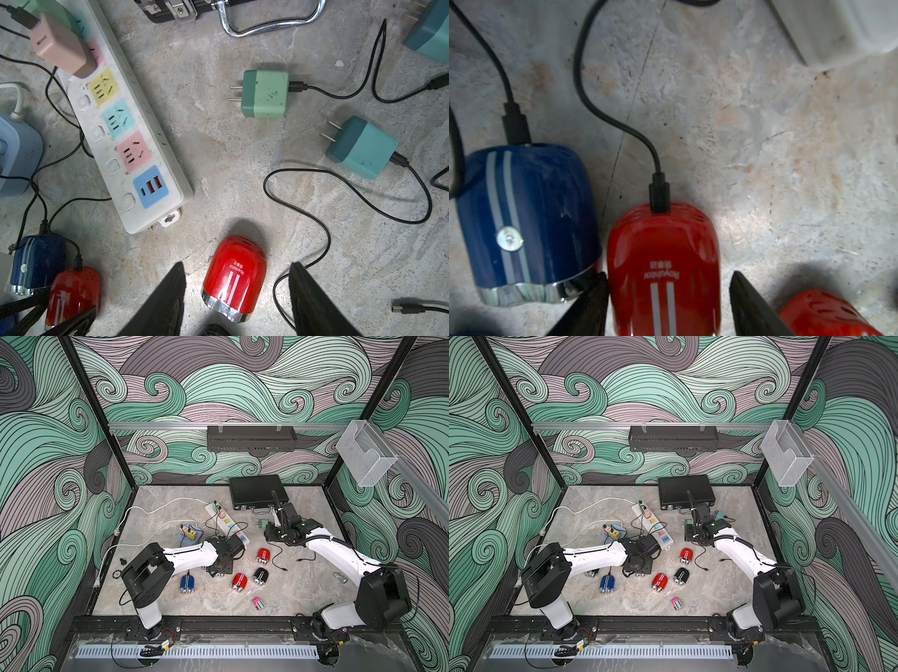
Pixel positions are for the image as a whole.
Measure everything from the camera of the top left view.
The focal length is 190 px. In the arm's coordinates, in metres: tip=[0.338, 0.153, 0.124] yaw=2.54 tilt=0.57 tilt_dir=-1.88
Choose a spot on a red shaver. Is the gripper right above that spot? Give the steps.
Red shaver: at (74, 290)
Going straight down, the gripper lands at: (254, 223)
Gap right in the picture ≈ -0.210 m
Gap up in the picture ≈ -0.076 m
Picture right, in the arm's axes = (cos(yaw), sin(yaw)) = (cos(2.54), sin(2.54)) = (-0.824, 0.566)
Picture up, in the arm's axes = (-sin(yaw), cos(yaw)) = (-0.566, -0.824)
Move = gap right × picture right + gap up × picture up = -0.210 × (-0.824, 0.566) + (-0.076) × (-0.566, -0.824) = (0.216, -0.056) m
New position = tip + move = (0.338, 0.153) + (0.216, -0.056) = (0.554, 0.097) m
Distance to move = √(0.216² + (-0.056)²) = 0.223 m
Lined up (within 0.02 m)? 0.223 ≥ 0.02, so no
